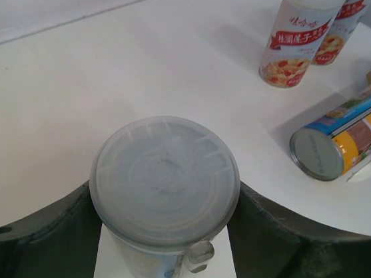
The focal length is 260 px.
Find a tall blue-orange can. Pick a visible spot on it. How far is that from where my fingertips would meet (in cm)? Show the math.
Where the fingertips would meet: pixel (164, 182), depth: about 14.9 cm
Tall blue-orange can: pixel (343, 133), depth: about 25.5 cm
Forward = object depth - fingertip depth = 25.5 - 14.9 = 10.6 cm
Right of the fingertips: about 17.6 cm
Down from the fingertips: about -3.5 cm
Total distance = sqrt(forward^2 + right^2 + down^2) = sqrt(10.6^2 + 17.6^2 + (-3.5)^2) = 20.8 cm
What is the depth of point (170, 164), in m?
0.113
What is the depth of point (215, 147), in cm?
12.0
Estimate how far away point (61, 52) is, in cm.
42.8
